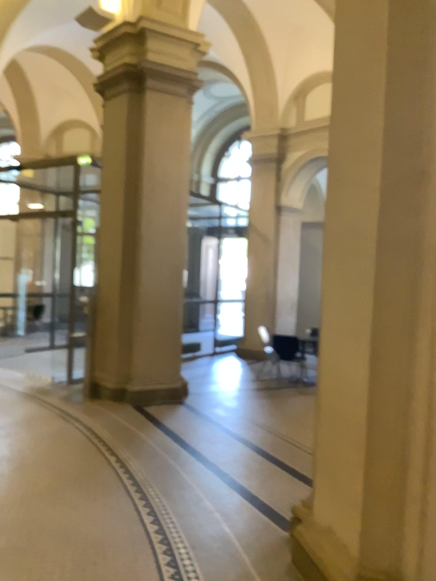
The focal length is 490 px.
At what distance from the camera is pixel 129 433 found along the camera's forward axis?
4.80m

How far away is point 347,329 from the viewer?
8.16ft

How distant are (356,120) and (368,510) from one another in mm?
1898

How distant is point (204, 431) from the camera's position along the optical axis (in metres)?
4.97

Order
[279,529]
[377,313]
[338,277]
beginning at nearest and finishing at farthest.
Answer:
[377,313] < [338,277] < [279,529]

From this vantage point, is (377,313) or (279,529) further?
(279,529)

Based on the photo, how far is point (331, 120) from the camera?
2.76 metres

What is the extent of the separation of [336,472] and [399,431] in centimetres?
48

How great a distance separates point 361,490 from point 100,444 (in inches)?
113

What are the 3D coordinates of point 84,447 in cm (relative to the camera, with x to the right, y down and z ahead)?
(-120, 147, 441)

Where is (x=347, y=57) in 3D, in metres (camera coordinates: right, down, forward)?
(0.70, -1.22, 2.62)

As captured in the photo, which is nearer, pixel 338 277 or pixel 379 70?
pixel 379 70

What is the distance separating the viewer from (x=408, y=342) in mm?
2211

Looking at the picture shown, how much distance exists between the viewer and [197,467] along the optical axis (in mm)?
4105

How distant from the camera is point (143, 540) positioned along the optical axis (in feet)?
9.66

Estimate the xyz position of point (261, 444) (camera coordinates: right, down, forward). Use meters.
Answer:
(0.42, 1.54, 4.69)

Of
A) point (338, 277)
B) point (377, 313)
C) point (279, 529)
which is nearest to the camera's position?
point (377, 313)

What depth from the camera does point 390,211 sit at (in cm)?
226

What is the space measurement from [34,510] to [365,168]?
297 centimetres

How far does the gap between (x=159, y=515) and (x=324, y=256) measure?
2034 mm

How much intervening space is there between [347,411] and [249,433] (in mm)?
2698

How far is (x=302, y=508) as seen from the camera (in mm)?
2805
